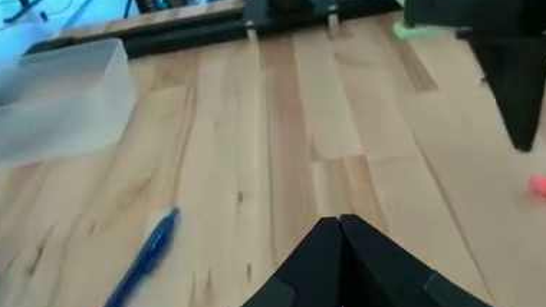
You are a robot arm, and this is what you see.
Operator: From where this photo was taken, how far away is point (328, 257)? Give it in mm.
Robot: About 80 millimeters from the camera.
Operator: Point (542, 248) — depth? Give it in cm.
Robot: About 27.1 centimeters.
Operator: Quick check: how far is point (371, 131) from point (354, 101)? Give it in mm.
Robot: My estimate is 55 millimeters.
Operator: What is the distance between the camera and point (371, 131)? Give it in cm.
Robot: Estimated at 40.3 centimeters.
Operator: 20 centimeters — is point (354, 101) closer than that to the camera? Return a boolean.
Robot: false
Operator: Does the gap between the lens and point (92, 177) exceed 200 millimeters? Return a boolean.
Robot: true
